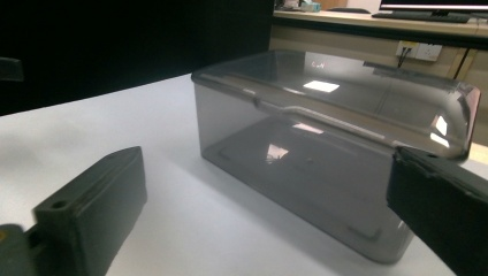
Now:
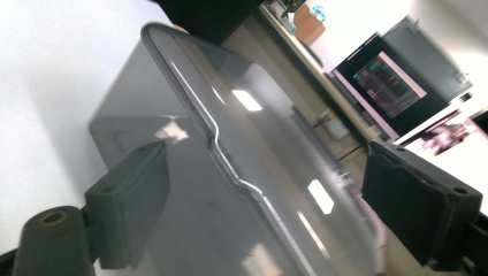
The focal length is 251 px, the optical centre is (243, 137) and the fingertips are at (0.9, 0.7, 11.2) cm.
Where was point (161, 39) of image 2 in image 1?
[206, 72]
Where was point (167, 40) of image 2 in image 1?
[211, 71]
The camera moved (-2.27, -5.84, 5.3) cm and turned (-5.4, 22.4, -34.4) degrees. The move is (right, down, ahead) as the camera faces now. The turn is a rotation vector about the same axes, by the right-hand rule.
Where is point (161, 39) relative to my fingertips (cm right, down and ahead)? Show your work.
Same point in image 1: (206, 72)
Lens distortion: small
Without the rotation = (206, 72) rotated by (5.4, -22.4, 34.4) degrees = (158, -4)
Parallax in y = -4 - 39 = -43 px
Pixels from centre = -4 - 137 = -141 px
Depth = (focal length * move down - pixels from centre * move ahead) / parallax = (251 * (-5.84) - (-141) * 5.3) / (-43) = (-1465.84 - (-747.3)) / (-43) = -718.54 / (-43) = 16.7 cm
Right of the camera = (x - centre x) * depth / focal length = (161 - 243) * 16.7 / 251 = -5.5 cm
Down from the camera = (y - centre y) * depth / focal length = (39 - 137) * 16.7 / 251 = -6.5 cm
From the fingertips = (right, down, depth) - fingertips = (-5.5, -6.5, 16.7) - (0.9, 0.7, 11.2) = (-6.4, -7.2, 5.5) cm
Between the fingers? no
